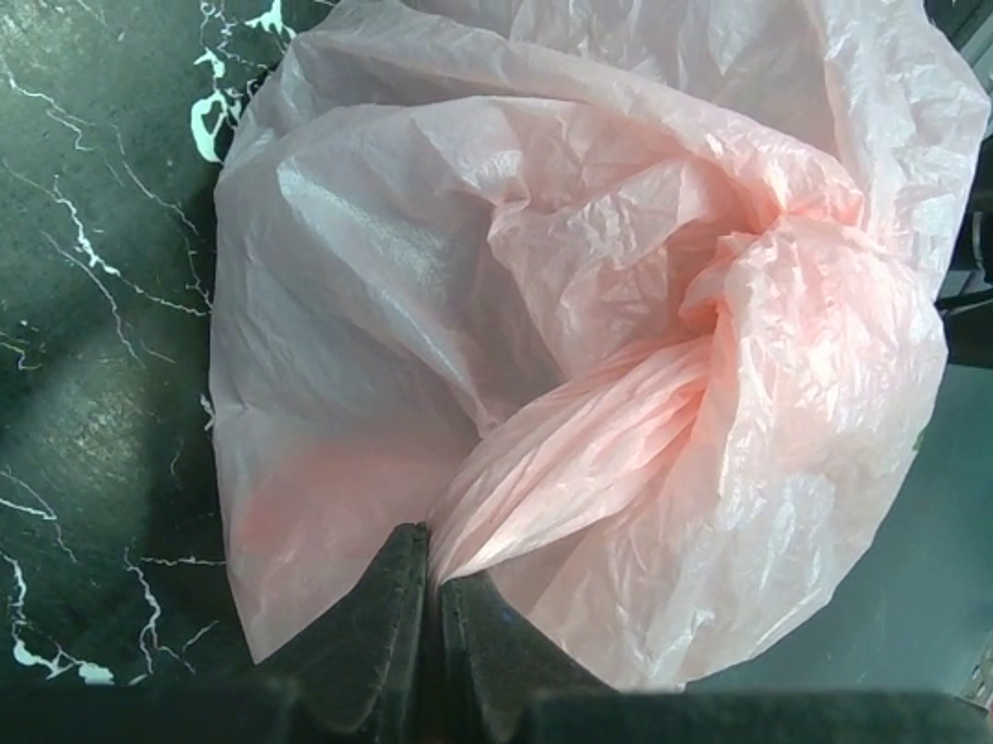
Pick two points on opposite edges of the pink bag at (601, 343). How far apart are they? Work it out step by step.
Actual size ≈ 18.8 cm
Edge pixels: (212, 343), (942, 343)
Size in pixels = 942 - 212 = 730 px
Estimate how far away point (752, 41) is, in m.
0.177
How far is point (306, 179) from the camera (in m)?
0.201
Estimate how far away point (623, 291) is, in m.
0.162
